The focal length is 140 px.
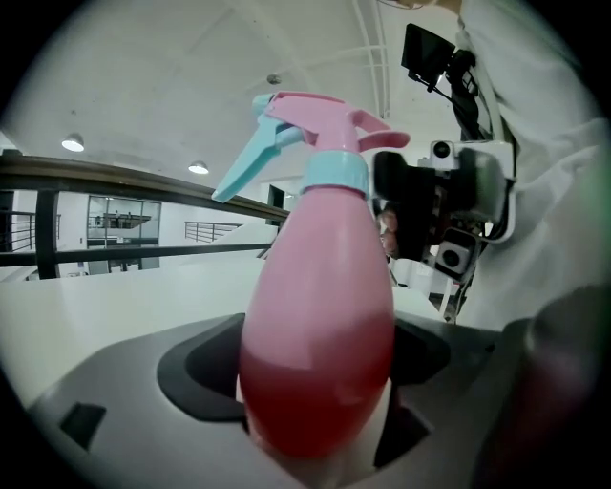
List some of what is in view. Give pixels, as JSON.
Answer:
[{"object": "spray bottle", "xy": [320, 286]}]

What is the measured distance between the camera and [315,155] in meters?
0.066

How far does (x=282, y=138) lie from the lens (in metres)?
0.095

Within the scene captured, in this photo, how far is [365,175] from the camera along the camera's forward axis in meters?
0.064
